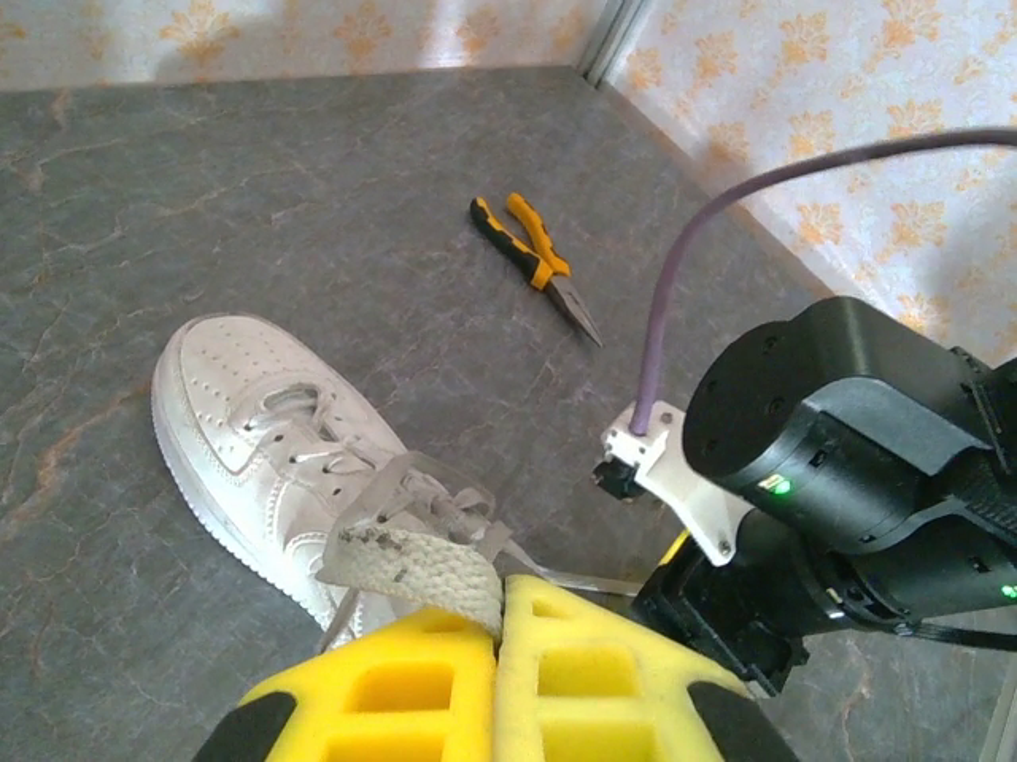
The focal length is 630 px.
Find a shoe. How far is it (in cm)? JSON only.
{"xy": [288, 467], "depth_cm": 25.2}
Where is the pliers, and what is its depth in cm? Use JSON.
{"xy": [549, 273], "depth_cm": 48.4}
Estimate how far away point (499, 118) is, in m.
0.626
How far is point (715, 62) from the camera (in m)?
0.705
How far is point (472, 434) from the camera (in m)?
0.388
